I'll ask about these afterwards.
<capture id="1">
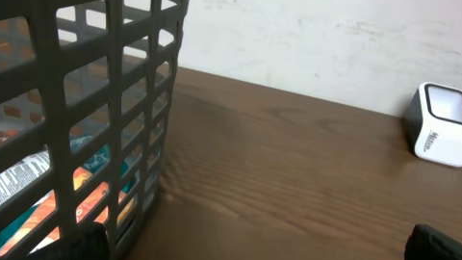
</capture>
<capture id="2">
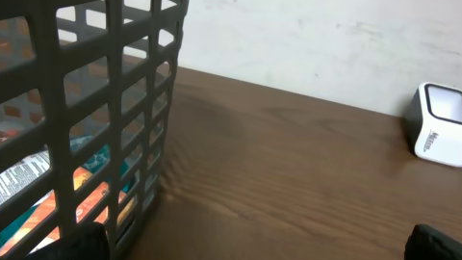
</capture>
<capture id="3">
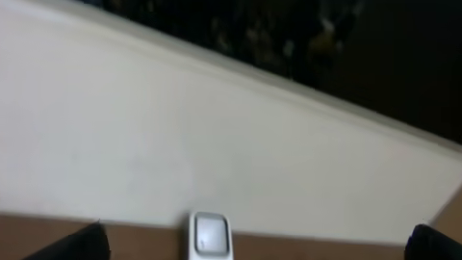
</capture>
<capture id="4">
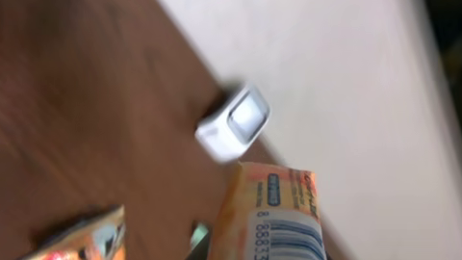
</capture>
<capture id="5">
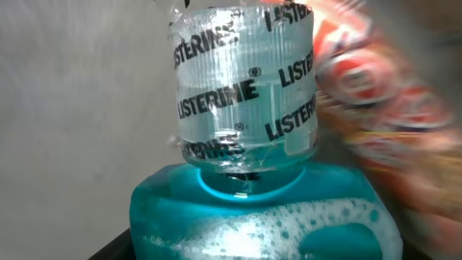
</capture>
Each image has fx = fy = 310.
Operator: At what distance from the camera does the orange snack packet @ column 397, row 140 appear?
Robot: 15.7 centimeters or so.
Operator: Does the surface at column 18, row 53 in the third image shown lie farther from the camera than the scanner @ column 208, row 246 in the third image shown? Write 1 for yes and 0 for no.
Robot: 0
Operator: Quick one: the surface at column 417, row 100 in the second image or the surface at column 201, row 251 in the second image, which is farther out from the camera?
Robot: My answer is the surface at column 417, row 100 in the second image.
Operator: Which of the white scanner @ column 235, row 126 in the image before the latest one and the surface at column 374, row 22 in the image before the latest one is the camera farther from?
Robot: It's the white scanner @ column 235, row 126 in the image before the latest one.
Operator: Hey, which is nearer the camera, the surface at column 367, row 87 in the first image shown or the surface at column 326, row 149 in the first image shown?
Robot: The surface at column 326, row 149 in the first image shown, I think.
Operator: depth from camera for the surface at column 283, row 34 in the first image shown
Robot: Approximately 55.3 centimeters.
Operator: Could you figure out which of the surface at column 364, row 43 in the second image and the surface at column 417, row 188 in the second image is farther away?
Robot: The surface at column 364, row 43 in the second image, by depth.
